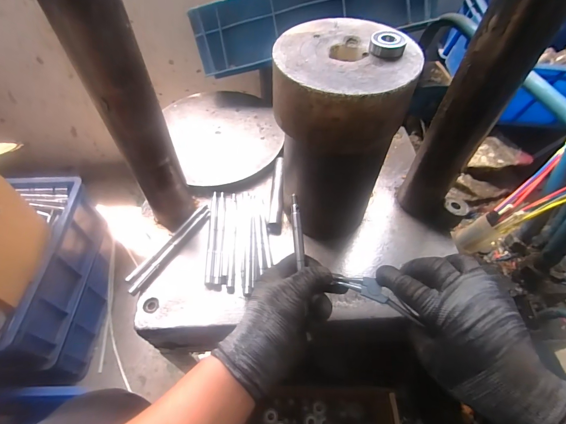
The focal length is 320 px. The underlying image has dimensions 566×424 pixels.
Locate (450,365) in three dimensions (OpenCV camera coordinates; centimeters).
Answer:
(14.6, 13.4, 28.1)

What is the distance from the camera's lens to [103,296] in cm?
81.4

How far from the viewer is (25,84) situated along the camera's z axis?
35.25 inches

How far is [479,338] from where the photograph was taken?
0.264 metres

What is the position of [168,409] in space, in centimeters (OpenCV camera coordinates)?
(-9.8, 16.9, 26.7)

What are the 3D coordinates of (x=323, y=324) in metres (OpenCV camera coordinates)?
(0.044, 0.124, 0.349)

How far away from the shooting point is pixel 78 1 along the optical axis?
0.240 meters

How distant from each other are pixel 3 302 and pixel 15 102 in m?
0.703

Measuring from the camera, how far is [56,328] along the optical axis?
0.647m

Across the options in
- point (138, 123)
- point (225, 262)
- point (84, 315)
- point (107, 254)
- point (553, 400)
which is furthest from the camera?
point (107, 254)

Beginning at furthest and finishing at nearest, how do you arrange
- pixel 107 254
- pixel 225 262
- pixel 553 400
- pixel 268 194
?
pixel 107 254
pixel 268 194
pixel 225 262
pixel 553 400

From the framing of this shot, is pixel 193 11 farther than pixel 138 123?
Yes

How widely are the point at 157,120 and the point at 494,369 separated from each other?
408 millimetres

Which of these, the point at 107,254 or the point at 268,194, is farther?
the point at 107,254

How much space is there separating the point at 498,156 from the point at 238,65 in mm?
527

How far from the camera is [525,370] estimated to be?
263 millimetres

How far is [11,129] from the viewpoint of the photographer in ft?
3.209

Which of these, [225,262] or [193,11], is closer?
[225,262]

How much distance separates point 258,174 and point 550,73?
567mm

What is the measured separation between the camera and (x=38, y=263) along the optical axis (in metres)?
0.609

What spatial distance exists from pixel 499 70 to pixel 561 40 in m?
0.633

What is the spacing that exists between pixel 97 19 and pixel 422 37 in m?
0.666

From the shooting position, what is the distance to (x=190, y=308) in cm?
42.1
